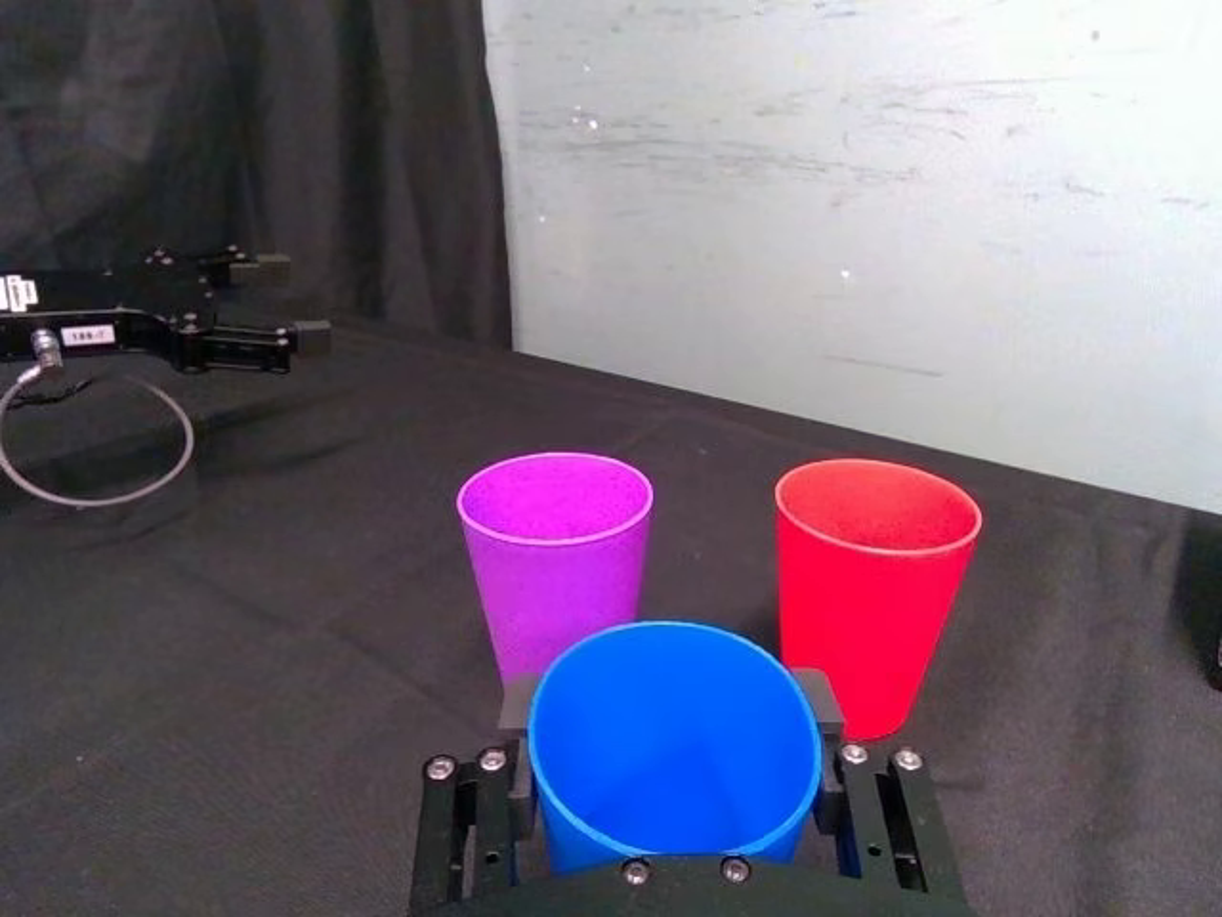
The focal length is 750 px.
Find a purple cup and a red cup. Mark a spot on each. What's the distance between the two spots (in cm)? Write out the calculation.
Purple cup: at (554, 520), depth ≈ 28.1 cm
Red cup: at (867, 507), depth ≈ 27.5 cm
Difference in the image plane ≈ 11.5 cm
Depth difference = 28.1 - 27.5 = 0.6 cm
Straight-line distance = √(difference in the image plane² + depth difference²) = √(11.5² + 0.6²) = 11.5 cm
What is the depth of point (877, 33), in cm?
66.9
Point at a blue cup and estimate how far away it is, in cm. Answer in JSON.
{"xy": [676, 744], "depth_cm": 18.4}
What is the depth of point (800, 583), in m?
0.237
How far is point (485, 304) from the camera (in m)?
0.974
